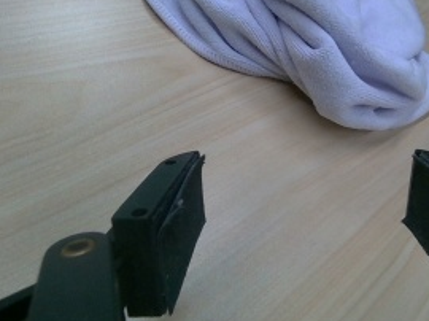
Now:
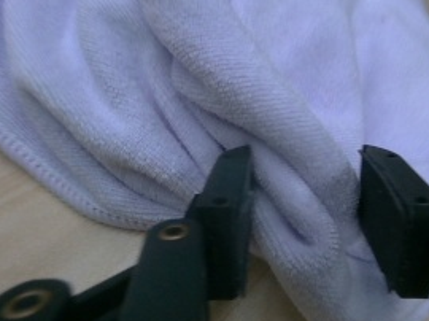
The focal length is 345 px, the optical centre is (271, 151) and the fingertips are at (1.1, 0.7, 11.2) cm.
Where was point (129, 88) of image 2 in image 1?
out of view
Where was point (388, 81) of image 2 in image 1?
[376, 24]
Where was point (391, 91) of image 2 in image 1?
[377, 28]
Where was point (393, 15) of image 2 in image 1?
out of view
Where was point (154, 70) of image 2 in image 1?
out of view
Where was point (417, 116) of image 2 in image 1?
[388, 40]
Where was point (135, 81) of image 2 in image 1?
out of view
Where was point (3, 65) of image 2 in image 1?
out of view
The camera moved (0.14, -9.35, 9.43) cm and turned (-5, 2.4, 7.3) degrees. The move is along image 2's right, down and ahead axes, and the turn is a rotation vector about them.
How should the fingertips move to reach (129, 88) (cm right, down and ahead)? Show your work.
In image 1: out of view, so can't triangulate
Estimated depth ≈ 10.1 cm
Right of the camera = (x - centre x) · depth / focal length = (129 - 271) · 10.1 / 345 = -4.2 cm
Down from the camera = (y - centre y) · depth / focal length = (88 - 151) · 10.1 / 345 = -1.8 cm
From the fingertips = (right, down, depth) - fingertips = (-4.2, -1.8, 10.1) - (1.1, 0.7, 11.2) = (-5.3, -2.5, -1.1) cm
Is that point where the fingertips would close? no
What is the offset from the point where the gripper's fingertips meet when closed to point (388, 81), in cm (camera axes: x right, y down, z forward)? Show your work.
In image 1: (376, 24)
Lens distortion: small
Corrected for the turn = (376, 24) rotated by (5, -2.4, -7.3) degrees = (345, -22)
Parallax in y = -22 - 81 = -103 px
Pixels from centre = -22 - 151 = -173 px
Depth = (focal length · move down - pixels from centre · move ahead) / parallax = (345 · (-9.35) - (-173) · 9.43) / (-103) = (-3225.75 - (-1631.39)) / (-103) = -1594.36 / (-103) = 15.5 cm
Right of the camera = (x - centre x) · depth / focal length = (388 - 271) · 15.5 / 345 = 5.3 cm
Down from the camera = (y - centre y) · depth / focal length = (81 - 151) · 15.5 / 345 = -3.1 cm
From the fingertips = (right, down, depth) - fingertips = (5.3, -3.1, 15.5) - (1.1, 0.7, 11.2) = (4.2, -3.8, 4.3) cm
Is that point where the fingertips would close? no
